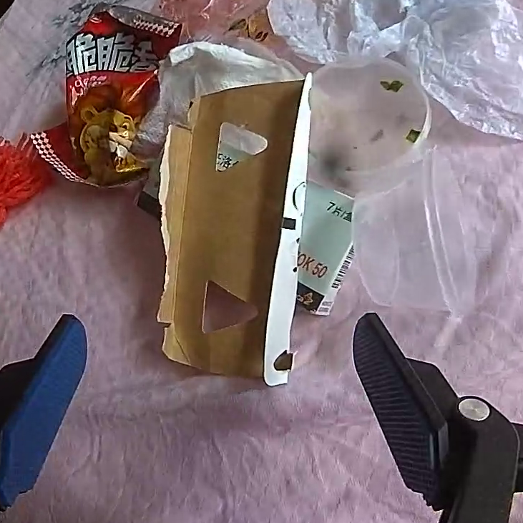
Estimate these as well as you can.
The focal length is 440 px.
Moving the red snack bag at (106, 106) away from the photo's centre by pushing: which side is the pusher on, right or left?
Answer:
right
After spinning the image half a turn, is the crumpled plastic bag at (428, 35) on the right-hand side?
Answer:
no
